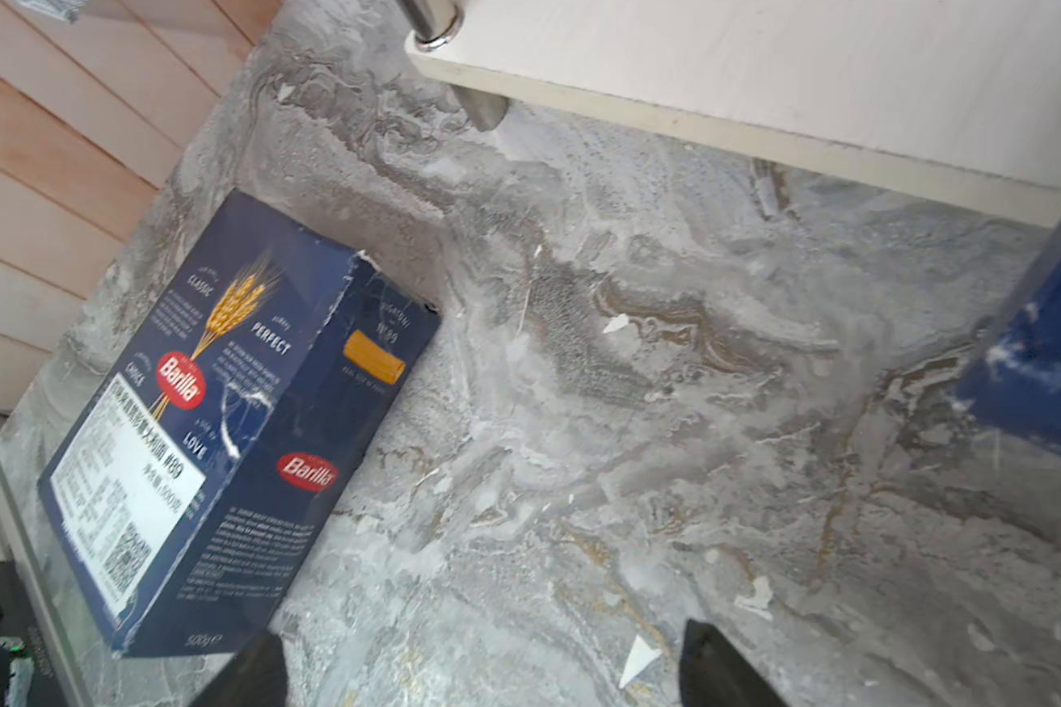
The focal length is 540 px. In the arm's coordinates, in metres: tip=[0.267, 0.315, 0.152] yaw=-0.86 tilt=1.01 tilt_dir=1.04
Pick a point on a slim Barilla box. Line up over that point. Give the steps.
Slim Barilla box: pixel (208, 456)
Spot straight below the gripper: (652, 652)
Offset right in the picture ≈ -0.173 m
Offset up in the picture ≈ 0.071 m
Picture right, in the arm's axes = (cos(yaw), sin(yaw)) = (cos(-0.86), sin(-0.86)) = (0.652, -0.758)
Picture up, in the arm's axes = (-sin(yaw), cos(yaw)) = (0.758, 0.652)
Move = offset right × picture right + offset up × picture up = -0.173 × (0.652, -0.758) + 0.071 × (0.758, 0.652) = (-0.059, 0.177) m
New position = tip + move = (0.267, 0.315) + (-0.059, 0.177) = (0.208, 0.492) m
Distance to move = √((-0.059)² + 0.177²) = 0.187 m
Lined up to begin with (within 0.02 m)? 0.187 ≥ 0.02, so no
